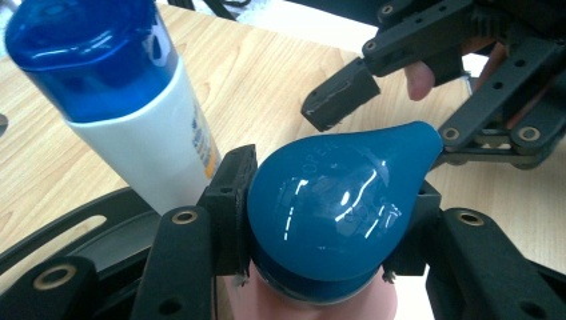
> In this picture, how far from the camera is pixel 152,94? (in meters) Format: JSON
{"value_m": 0.082}
> Does pixel 455,307 fall at a range of less than 0.04 metres from the camera? Format: JSON
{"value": false}
> How much depth separates pixel 262,224 from pixel 106,236? (in meters) Format: JSON
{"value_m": 0.138}
> Check whether the distance from the camera to pixel 322,126 exceeds 0.3 metres. Format: JSON
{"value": false}
> What's the z-distance of pixel 115,116 from the camera? (in meters) Format: JSON
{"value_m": 0.078}
> Estimate how far from the lens pixel 515,222 is. (in meters) Format: JSON
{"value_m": 0.207}
> Not the pixel distance, the real one: how far is pixel 515,222 from pixel 262,224? (in meters) Format: JSON
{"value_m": 0.223}
> What is the direct line distance between pixel 152,94 and pixel 115,116? (in meters) Format: JSON
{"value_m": 0.012}
